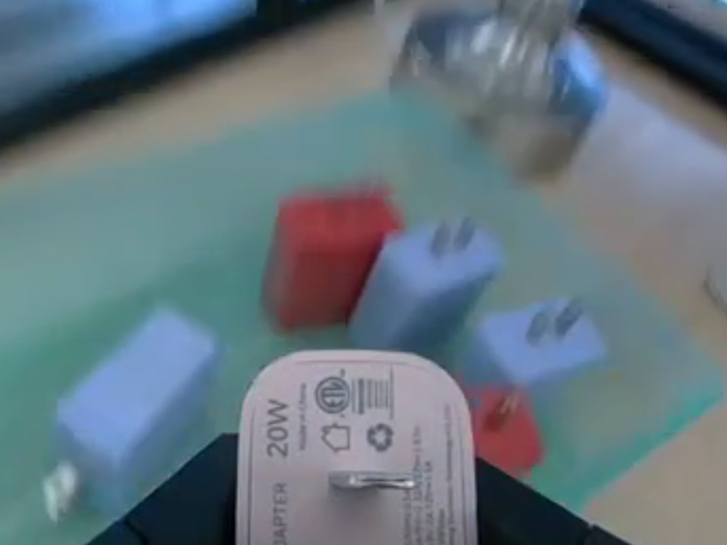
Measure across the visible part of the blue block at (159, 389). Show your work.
True size ≈ 6.0 cm
Opposite edges: (79, 470), (213, 336)
Size in the image = sqrt((213 - 79)^2 + (470 - 336)^2) = 190 px
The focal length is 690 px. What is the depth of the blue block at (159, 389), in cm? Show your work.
Distance = focal length * true size / size in the image = 690 * 6.0 / 190 = 21.8 cm
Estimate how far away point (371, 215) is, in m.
0.266
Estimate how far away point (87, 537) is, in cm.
23.1
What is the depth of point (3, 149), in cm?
32.7
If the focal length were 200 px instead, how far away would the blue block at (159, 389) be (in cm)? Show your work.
Distance = focal length * true size / size in the image = 200 * 6.0 / 190 = 6.3 cm
